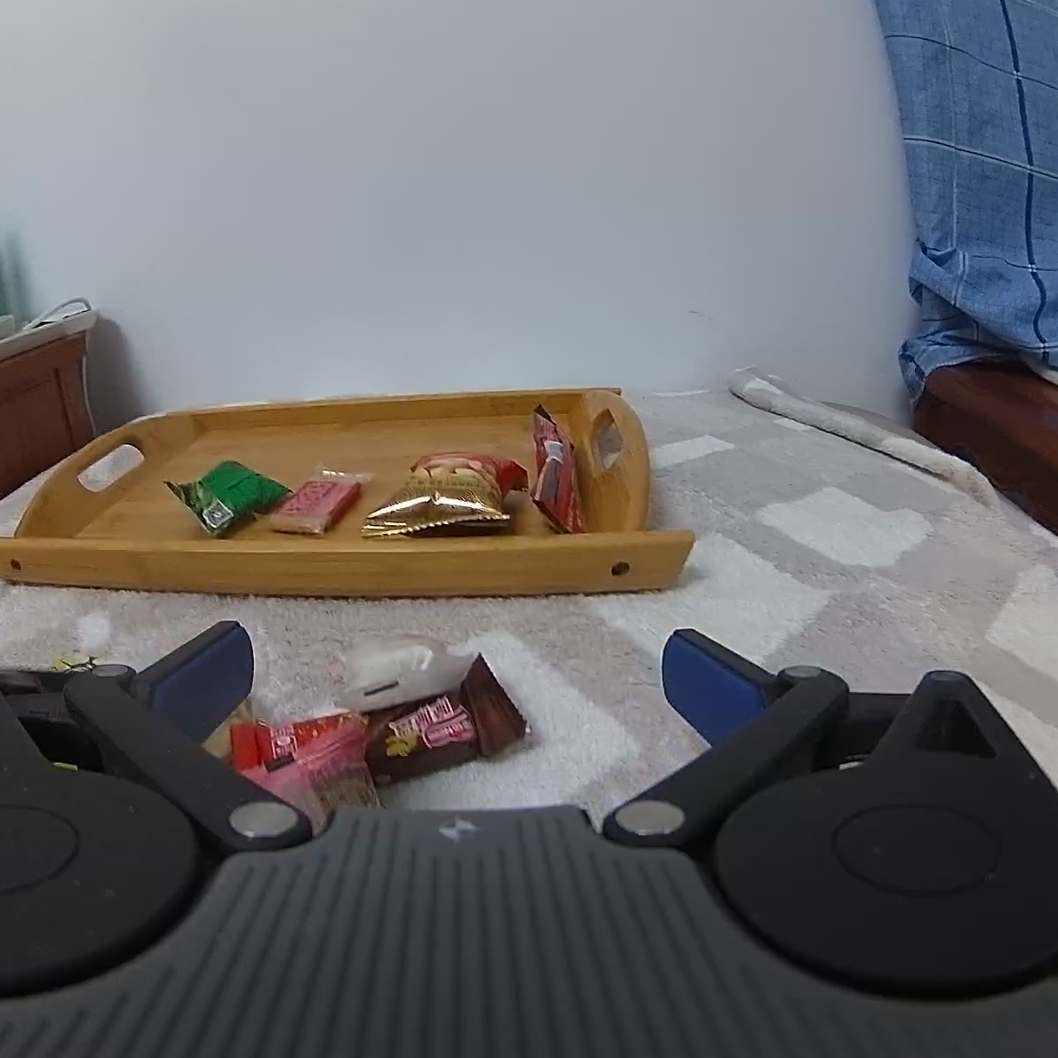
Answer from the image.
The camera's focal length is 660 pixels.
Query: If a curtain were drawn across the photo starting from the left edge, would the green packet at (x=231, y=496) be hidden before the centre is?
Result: yes
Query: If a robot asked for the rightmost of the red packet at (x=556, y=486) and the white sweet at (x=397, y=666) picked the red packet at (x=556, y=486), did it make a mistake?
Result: no
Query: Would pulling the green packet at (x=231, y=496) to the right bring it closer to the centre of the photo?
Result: yes
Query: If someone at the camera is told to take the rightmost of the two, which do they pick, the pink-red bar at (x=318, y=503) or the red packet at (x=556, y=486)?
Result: the red packet
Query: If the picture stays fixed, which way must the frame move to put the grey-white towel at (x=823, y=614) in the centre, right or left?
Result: right
